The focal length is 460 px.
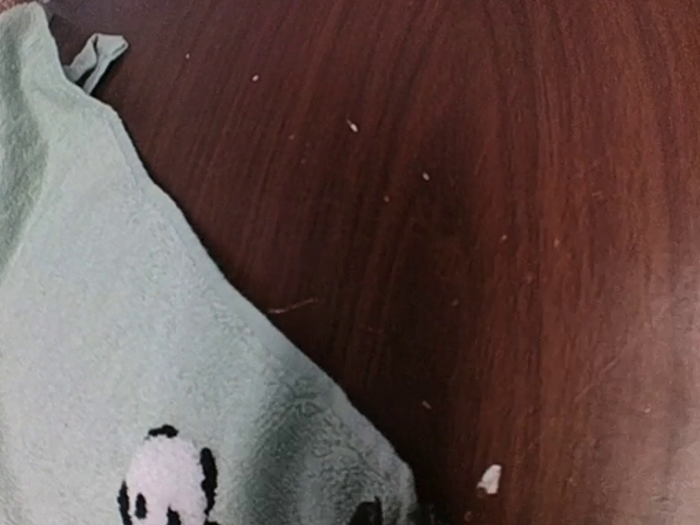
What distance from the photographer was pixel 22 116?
0.680 feet

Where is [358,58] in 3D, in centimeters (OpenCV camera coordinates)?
(0.2, -6.9, 14.8)

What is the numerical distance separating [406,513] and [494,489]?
0.020m

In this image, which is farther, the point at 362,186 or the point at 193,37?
the point at 193,37

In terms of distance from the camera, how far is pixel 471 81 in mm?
124

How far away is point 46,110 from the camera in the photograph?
215mm

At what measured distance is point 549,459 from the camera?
8.5cm

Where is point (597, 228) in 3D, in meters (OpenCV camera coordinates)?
(0.057, -0.008, 0.095)

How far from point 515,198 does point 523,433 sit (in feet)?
0.182

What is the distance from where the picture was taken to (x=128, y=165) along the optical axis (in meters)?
0.185

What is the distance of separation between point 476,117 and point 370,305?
0.193ft

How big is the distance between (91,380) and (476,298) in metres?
0.141

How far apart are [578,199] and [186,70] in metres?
0.179

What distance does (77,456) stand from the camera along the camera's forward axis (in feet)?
0.478

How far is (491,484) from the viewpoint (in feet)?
0.289

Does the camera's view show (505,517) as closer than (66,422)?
Yes

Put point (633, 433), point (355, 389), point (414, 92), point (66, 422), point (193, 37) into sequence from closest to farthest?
1. point (633, 433)
2. point (355, 389)
3. point (414, 92)
4. point (66, 422)
5. point (193, 37)

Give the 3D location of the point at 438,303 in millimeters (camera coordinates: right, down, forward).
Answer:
(21, 10, 107)

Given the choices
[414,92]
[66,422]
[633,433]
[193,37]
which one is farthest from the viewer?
[193,37]

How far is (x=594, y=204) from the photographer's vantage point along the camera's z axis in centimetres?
9.8

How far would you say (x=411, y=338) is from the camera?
10.7 cm

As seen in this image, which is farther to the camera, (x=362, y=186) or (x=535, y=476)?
(x=362, y=186)

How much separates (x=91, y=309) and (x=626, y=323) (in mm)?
180
